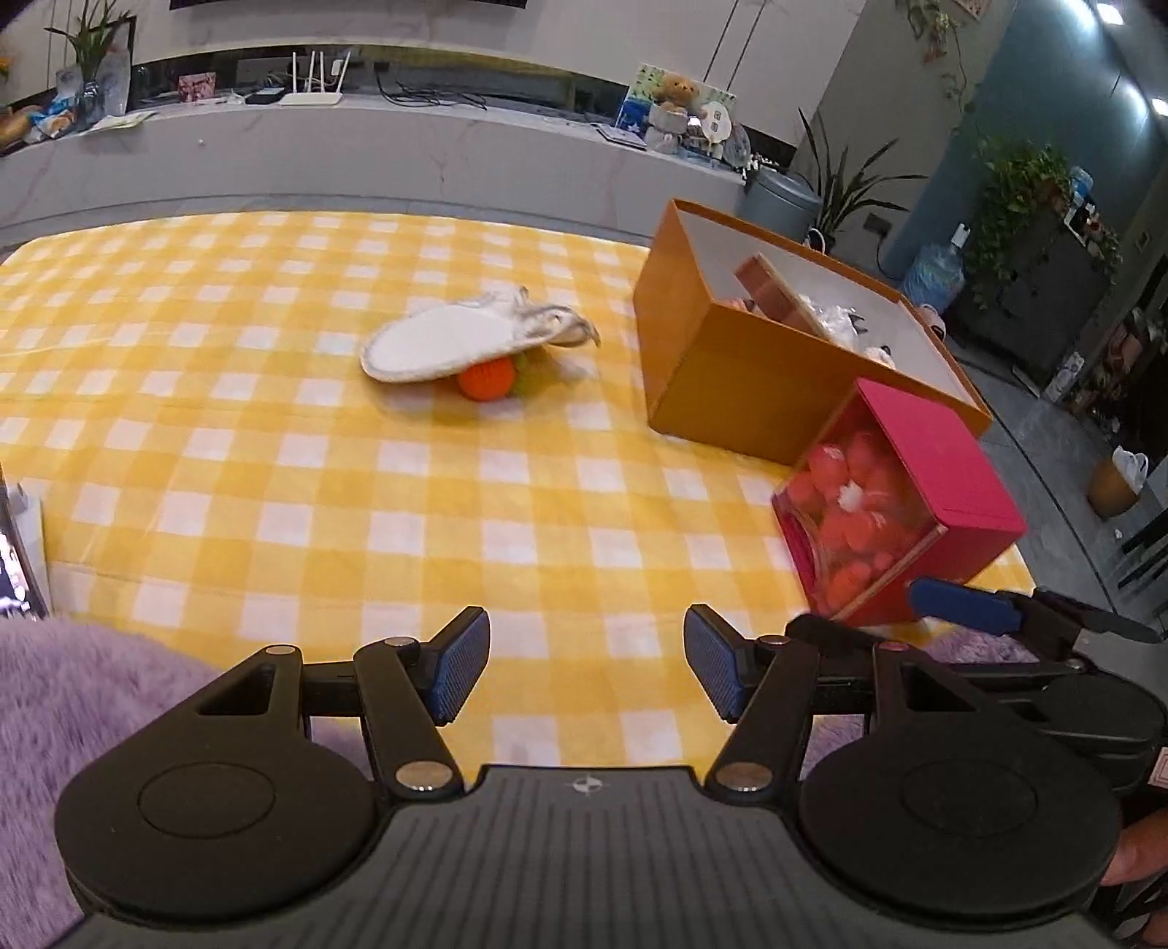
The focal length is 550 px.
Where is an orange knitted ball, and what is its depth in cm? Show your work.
Location: (487, 380)
Endpoints: (459, 388), (516, 374)
Size in the image = sqrt((516 - 459)^2 + (388 - 374)^2) = 59 px
Real size: about 3.8 cm
Depth = focal length * real size / size in the image = 550 * 3.8 / 59 = 35.4 cm
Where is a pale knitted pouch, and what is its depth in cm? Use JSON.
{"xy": [453, 342], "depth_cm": 34.2}
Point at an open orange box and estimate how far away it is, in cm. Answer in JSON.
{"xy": [729, 380], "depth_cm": 35.1}
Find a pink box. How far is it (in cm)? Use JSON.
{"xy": [949, 475], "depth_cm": 26.4}
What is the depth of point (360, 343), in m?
0.359
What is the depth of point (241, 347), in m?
0.324
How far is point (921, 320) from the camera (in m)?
0.468
